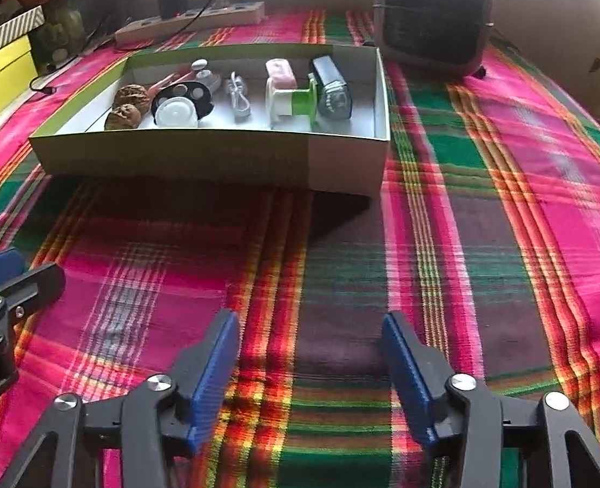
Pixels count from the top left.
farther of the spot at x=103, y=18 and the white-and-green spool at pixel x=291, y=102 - the spot at x=103, y=18
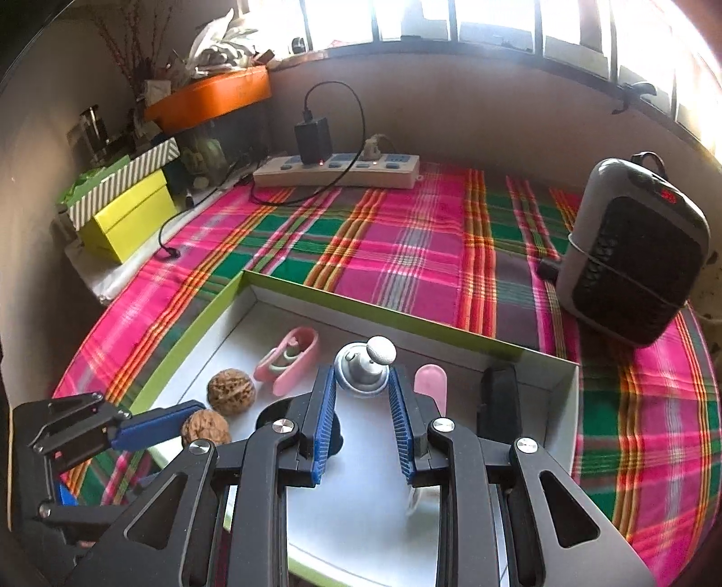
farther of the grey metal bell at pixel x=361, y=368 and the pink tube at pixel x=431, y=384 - the pink tube
